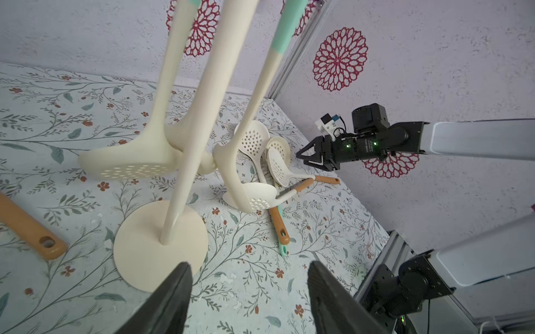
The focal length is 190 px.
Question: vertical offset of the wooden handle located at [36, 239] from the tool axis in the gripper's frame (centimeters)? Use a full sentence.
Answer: In the end effector's frame, the vertical correction needed to align with the wooden handle located at [36, 239] is 8.8 centimeters down.

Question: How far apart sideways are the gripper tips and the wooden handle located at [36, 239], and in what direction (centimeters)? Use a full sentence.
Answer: To be in line with the wooden handle located at [36, 239], the fingertips should slide 26.2 centimeters left.

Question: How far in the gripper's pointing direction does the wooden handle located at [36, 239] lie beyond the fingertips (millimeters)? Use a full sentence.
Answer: The forward distance from the fingertips along the gripper's pointing direction to the wooden handle located at [36, 239] is 100 millimeters.

